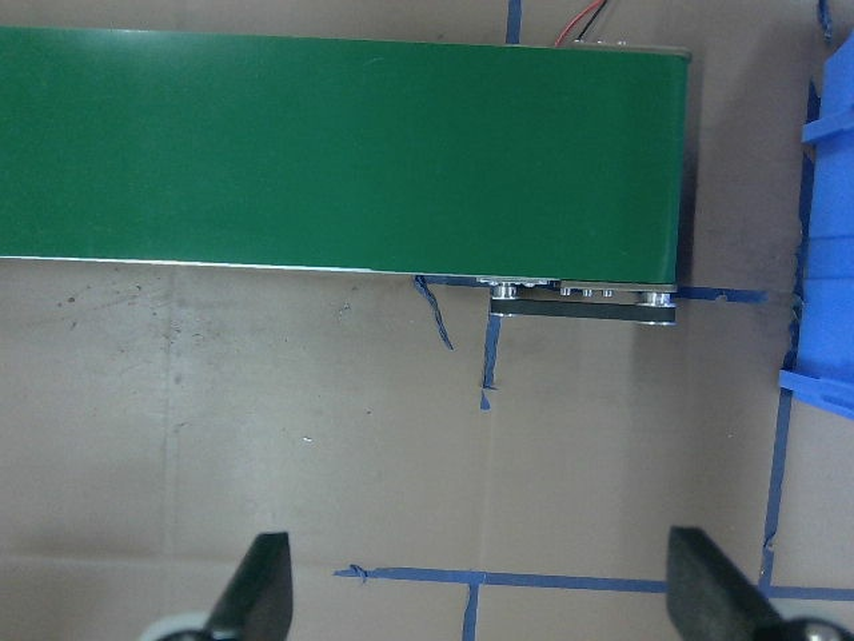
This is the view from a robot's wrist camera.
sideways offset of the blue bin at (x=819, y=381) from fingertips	right: 27 cm
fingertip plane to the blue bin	28 cm
